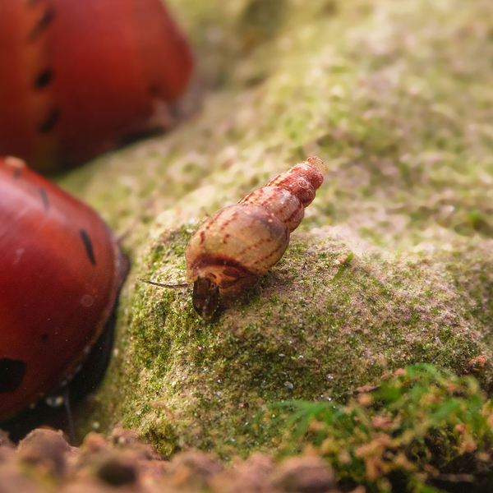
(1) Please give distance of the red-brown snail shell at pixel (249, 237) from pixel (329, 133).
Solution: ~18 mm.
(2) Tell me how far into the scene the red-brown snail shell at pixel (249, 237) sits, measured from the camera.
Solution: ~40 mm.
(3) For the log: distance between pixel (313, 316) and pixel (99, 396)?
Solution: ~16 mm.
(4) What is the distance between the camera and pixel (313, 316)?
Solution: ~42 mm.
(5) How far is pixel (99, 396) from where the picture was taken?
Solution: ~47 mm.
